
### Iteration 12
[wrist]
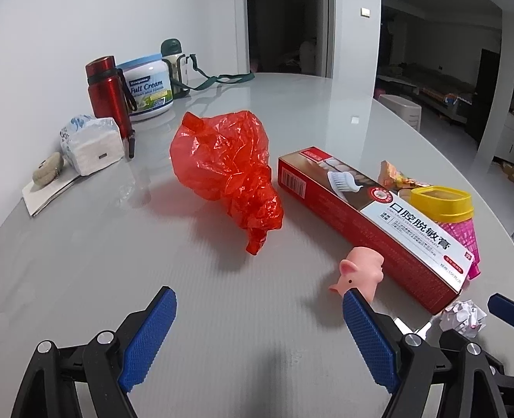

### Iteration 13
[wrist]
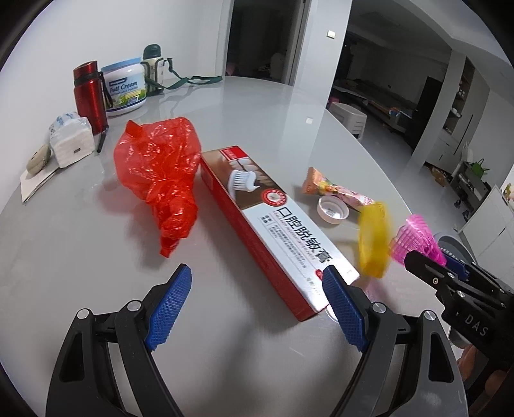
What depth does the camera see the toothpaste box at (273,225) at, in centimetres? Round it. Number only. 16
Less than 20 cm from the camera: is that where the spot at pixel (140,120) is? no
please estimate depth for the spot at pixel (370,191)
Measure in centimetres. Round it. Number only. 29
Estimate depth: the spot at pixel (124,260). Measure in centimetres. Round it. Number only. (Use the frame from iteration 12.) 19
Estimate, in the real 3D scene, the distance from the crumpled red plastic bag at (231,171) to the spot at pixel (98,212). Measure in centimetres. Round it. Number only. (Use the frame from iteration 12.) 18
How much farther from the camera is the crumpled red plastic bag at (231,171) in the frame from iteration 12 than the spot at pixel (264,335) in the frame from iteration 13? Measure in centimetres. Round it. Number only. 8
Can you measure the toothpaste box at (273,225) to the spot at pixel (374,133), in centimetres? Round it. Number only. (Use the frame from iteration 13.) 389
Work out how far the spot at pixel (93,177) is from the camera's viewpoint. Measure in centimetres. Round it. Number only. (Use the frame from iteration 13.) 23
